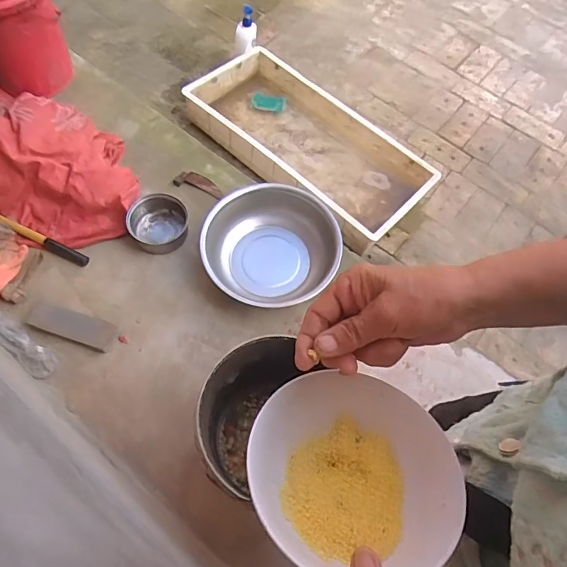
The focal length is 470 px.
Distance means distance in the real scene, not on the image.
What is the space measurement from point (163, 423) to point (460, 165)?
4.503 ft

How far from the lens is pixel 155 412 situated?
114.1 cm

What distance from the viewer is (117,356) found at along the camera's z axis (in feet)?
3.966

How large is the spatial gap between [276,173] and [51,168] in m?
0.666

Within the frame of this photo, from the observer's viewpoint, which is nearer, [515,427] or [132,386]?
[515,427]

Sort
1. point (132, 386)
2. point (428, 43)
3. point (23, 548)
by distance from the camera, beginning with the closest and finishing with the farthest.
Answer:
point (23, 548)
point (132, 386)
point (428, 43)

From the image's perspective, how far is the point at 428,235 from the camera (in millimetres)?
1579

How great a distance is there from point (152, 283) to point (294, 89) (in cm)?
95.1

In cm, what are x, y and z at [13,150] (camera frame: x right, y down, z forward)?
(-78.0, -38.3, 134.7)

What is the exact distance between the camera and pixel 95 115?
159.3 cm

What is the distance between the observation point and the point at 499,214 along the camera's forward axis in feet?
5.359

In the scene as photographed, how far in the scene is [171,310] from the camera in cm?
127.5

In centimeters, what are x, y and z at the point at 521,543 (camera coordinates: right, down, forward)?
(13.0, 14.2, 25.5)

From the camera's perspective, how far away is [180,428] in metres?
1.125

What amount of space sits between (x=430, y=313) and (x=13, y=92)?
1.671 meters

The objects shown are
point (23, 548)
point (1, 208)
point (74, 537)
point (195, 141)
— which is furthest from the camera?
point (195, 141)

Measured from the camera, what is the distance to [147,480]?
3.421 feet

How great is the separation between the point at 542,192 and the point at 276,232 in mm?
996

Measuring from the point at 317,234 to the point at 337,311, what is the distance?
105.0cm

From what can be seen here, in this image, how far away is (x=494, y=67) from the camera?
205.8 centimetres

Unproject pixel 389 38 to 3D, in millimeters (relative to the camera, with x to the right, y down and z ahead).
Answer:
(486, -1132, 2146)

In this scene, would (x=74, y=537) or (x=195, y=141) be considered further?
(x=195, y=141)

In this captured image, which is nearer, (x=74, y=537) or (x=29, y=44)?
(x=74, y=537)
